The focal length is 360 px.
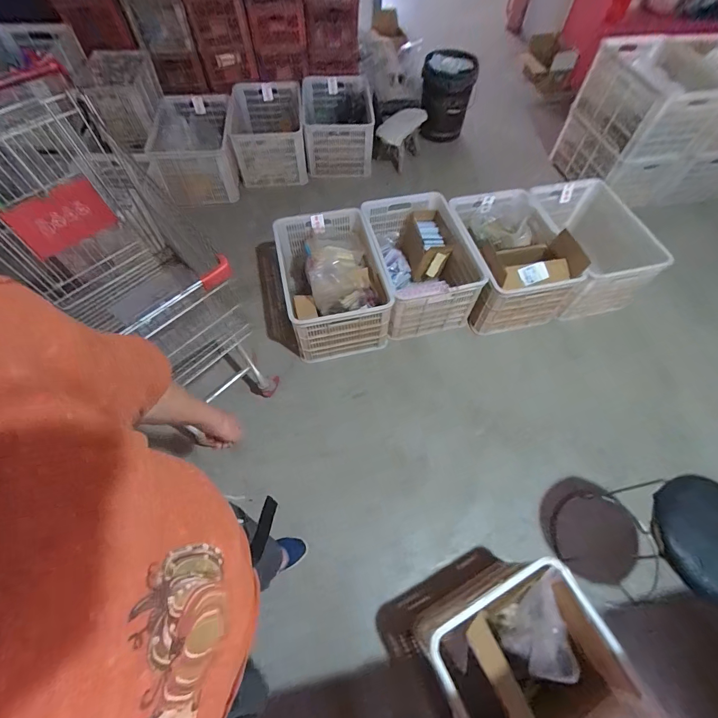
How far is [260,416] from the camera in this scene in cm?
143.6

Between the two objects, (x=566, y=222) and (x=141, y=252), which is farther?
(x=566, y=222)

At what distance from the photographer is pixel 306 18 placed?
1411mm

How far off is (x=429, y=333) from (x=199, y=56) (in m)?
1.598

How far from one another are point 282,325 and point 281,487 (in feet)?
2.209

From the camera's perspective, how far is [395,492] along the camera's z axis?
52.52 inches

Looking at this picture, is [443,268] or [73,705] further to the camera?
[443,268]

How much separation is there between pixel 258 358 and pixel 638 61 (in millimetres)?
2281

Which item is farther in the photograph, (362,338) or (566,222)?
(566,222)

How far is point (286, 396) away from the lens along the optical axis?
148.5cm

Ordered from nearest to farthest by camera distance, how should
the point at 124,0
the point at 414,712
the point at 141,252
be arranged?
1. the point at 414,712
2. the point at 141,252
3. the point at 124,0

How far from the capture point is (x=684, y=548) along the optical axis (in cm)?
88.4

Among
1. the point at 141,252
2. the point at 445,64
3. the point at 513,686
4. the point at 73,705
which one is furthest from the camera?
the point at 445,64

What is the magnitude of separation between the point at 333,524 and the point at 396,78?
2256 mm

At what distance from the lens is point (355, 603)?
114.2 centimetres

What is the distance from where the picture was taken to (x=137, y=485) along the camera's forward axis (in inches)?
9.30

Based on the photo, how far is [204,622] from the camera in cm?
27.4

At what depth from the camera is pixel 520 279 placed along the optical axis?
139.5 cm

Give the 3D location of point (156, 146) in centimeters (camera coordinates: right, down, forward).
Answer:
(-88.8, -93.3, 157.1)

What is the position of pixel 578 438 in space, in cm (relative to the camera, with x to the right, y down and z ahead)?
(91.5, 33.2, 149.4)

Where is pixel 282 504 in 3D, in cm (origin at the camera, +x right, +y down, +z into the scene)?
(-27.5, 52.2, 128.7)

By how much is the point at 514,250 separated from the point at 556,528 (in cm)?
110.1

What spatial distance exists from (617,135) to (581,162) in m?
0.194
